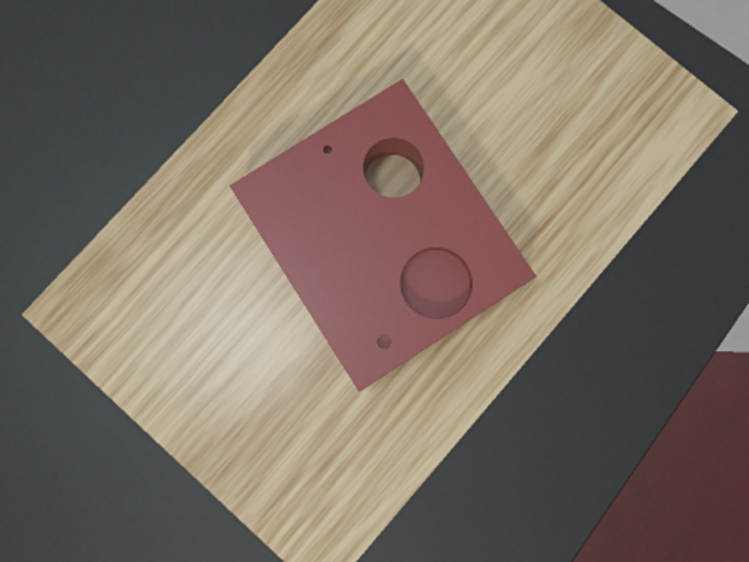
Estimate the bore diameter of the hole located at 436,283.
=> 4.6 centimeters.
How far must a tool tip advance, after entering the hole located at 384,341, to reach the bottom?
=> 0.4 centimeters.
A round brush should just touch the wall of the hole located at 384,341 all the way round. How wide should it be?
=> 0.9 centimeters.
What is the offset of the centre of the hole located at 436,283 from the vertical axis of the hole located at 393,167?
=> 8.0 centimeters.
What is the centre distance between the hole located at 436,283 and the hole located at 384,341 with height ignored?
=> 5.0 centimeters.
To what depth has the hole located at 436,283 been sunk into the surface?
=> 1.1 centimeters.
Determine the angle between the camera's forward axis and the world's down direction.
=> 6°.
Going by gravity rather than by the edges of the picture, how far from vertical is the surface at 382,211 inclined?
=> 90°.
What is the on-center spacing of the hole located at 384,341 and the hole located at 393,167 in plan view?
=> 11.2 centimeters.
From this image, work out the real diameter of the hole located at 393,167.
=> 4.0 centimeters.
